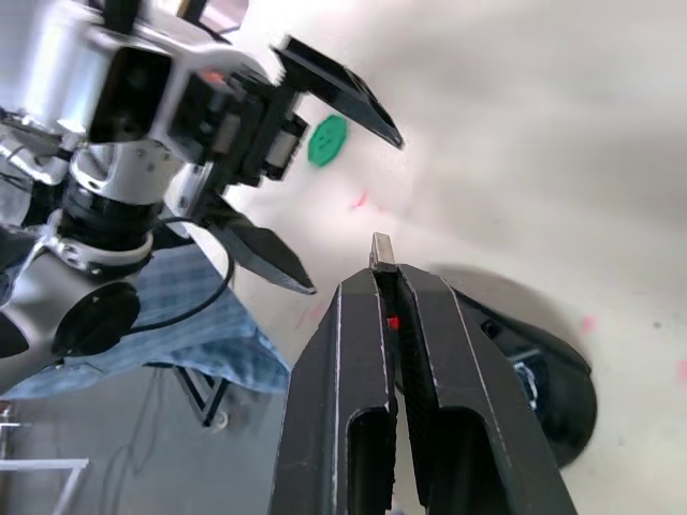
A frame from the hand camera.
Input: So which is further, point (310, 156) or point (462, 378)?
Output: point (310, 156)
Input: Estimate how far from the lens point (344, 158) is. No need to be exact. Write numbers in words.
Output: thirty-six centimetres
Input: In three-dimensional space, how far apart are point (310, 156) and point (388, 278)? No need to be exact. Write numbers in words.
Output: thirty-two centimetres
Input: What's the distance between point (344, 158) and point (131, 111)? No need to be exact. Write numbers in words.
Output: twenty-one centimetres
Input: How far does the camera sit from point (388, 278)? No need to be exact. Write numbers in words.
Output: nine centimetres
Input: Need the farther of point (359, 330) and point (459, 239) from the camera.
Output: point (459, 239)
Input: How much distance separates the camera from point (131, 111)? No need to be exact. Write numbers in words.
Output: seventeen centimetres
